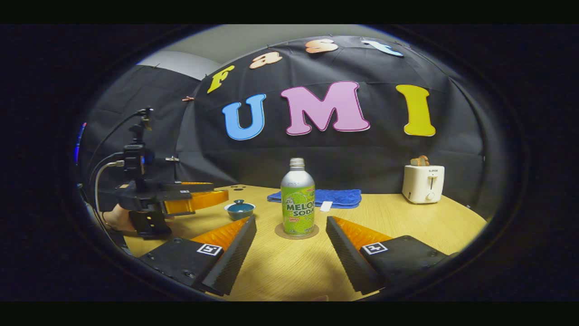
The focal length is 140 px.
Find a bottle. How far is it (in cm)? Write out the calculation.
Location: (298, 198)
Edge pixels: (281, 197), (315, 197)
Apparent size = 315 − 281 = 34 px
True size ≈ 6.2 cm
Distance = focal length × true size ÷ apparent size = 140 × 6.2 ÷ 34 = 25.5 cm
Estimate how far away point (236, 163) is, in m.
0.746
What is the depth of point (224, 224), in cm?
30.4
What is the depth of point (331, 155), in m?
0.553
